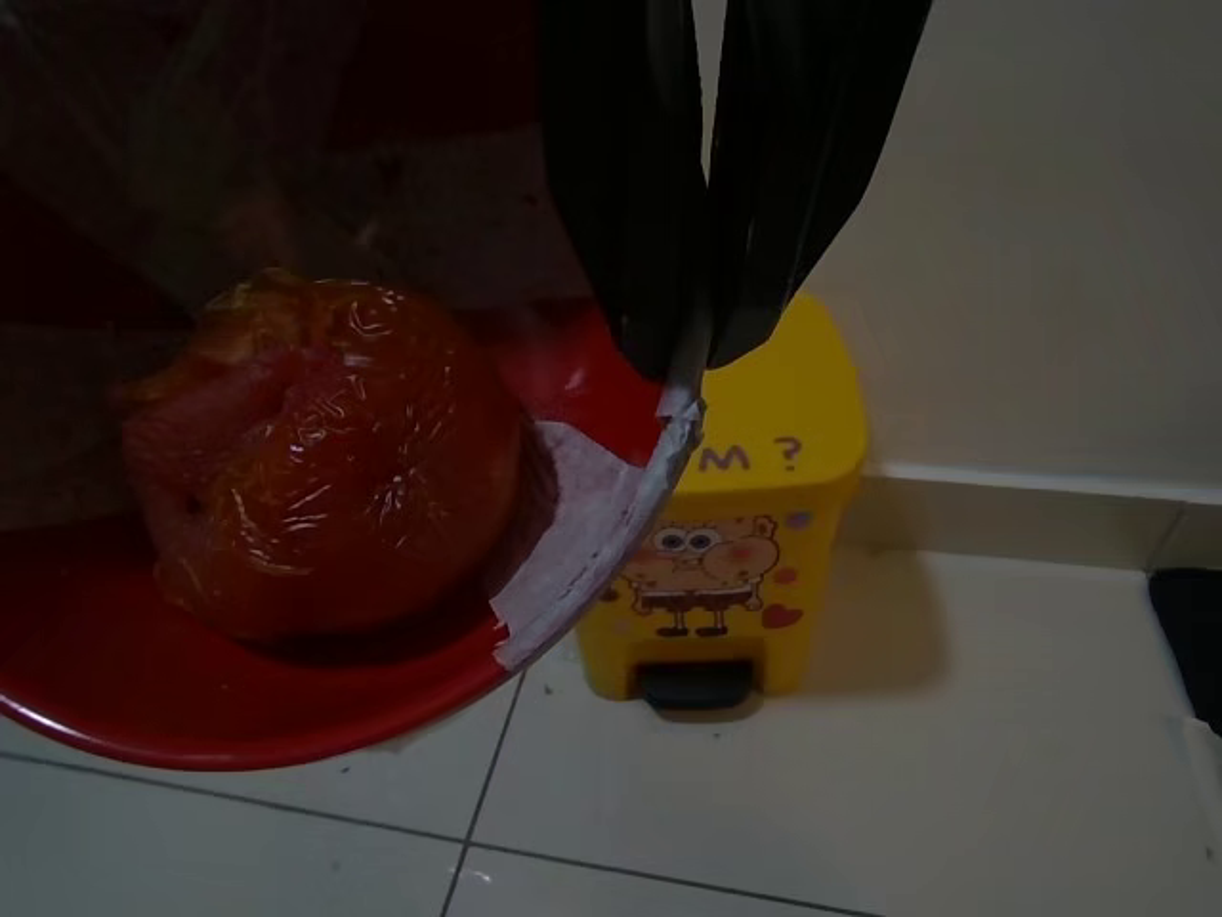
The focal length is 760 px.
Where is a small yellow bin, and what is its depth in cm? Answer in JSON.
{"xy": [722, 583], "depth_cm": 47.8}
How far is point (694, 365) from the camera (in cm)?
8.7
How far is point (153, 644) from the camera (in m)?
0.126
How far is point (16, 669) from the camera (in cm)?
10.8
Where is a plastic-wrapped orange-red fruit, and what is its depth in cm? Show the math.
Pixel: (325, 447)
Endpoints: (141, 500), (511, 397)
Apparent span = sqrt((511 - 141)^2 + (500 - 397)^2) = 384 px
Physical span ≈ 6.8 cm
Distance from the camera = focal length * physical span / apparent span = 760 * 6.8 / 384 = 13.5 cm
